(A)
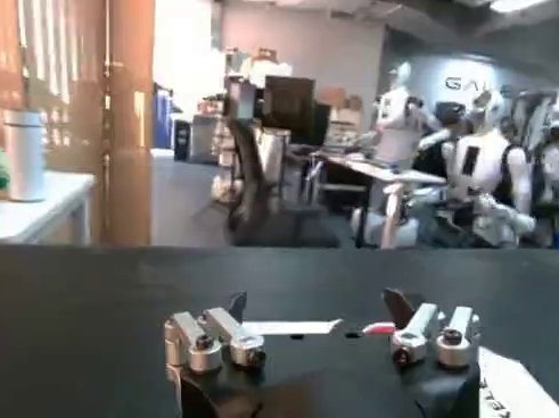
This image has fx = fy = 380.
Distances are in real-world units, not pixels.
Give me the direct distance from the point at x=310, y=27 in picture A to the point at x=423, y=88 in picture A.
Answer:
2.00 m.
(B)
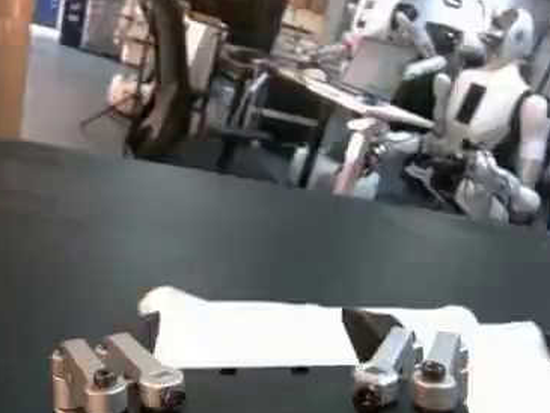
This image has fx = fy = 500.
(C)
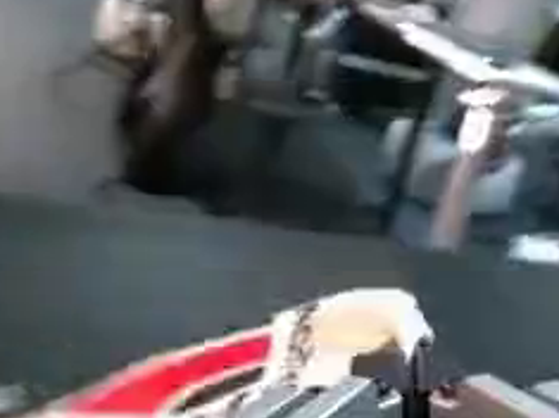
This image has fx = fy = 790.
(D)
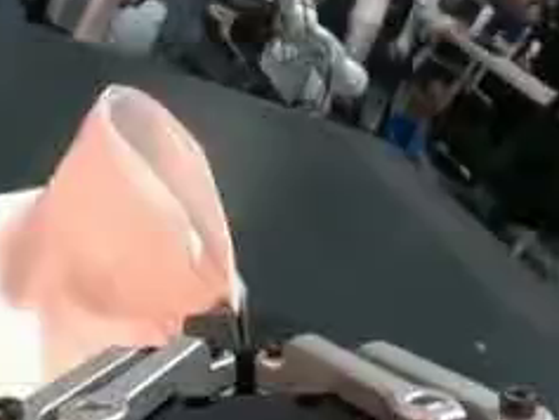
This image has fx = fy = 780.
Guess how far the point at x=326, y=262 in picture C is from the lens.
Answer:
0.63 m.
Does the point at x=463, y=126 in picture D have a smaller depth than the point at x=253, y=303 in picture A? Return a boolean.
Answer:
False
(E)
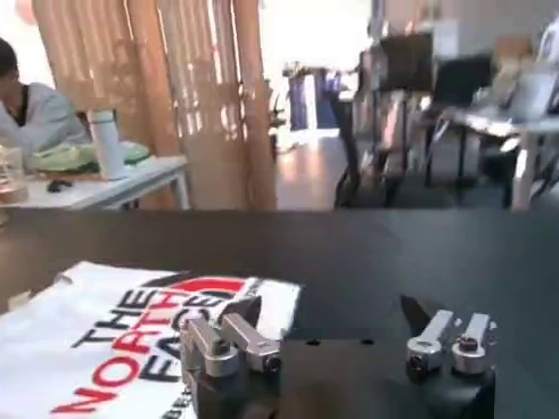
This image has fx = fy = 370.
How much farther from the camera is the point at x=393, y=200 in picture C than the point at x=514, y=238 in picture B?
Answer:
2.11 m.
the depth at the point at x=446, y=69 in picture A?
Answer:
5.71 m.
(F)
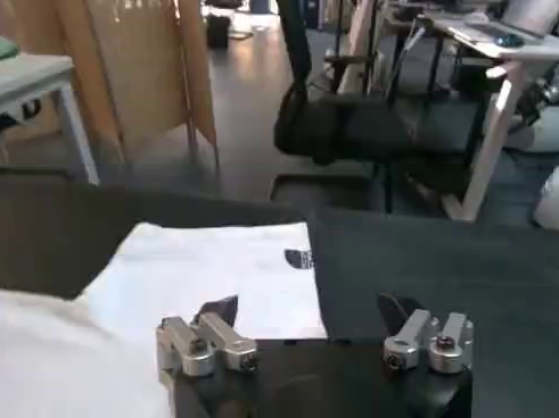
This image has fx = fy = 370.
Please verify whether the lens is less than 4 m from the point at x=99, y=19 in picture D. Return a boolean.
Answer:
True
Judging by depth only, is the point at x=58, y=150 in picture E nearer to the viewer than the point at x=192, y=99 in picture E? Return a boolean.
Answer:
True
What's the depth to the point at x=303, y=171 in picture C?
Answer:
1.75 m.
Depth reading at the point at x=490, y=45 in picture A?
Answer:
5.48 m.
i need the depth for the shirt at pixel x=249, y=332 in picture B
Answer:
0.33 m.
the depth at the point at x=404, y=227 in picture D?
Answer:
0.70 m.
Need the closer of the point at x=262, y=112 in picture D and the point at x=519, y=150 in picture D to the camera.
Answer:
The point at x=262, y=112 in picture D.
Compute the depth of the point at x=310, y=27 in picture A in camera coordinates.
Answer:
5.78 m.
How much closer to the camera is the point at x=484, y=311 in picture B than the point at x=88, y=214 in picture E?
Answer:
0.29 m.
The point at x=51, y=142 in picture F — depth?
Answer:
2.33 m.
